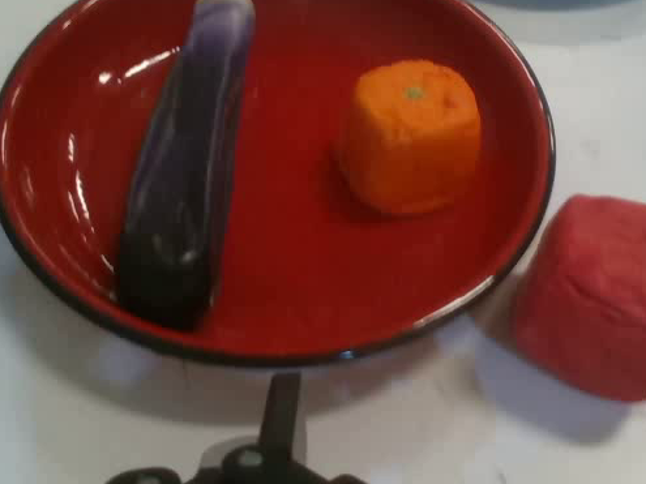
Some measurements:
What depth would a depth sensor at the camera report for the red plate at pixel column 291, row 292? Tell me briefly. Roughly 340 mm from the viewpoint.
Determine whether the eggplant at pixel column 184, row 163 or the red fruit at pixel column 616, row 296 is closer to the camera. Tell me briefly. Looks like the red fruit.
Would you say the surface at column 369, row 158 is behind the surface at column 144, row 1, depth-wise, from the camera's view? No.
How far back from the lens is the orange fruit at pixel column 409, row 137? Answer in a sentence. It's about 333 mm away.
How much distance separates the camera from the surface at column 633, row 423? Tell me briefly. About 313 mm.
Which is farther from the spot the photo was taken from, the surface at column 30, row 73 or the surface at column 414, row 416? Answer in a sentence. My answer is the surface at column 30, row 73.
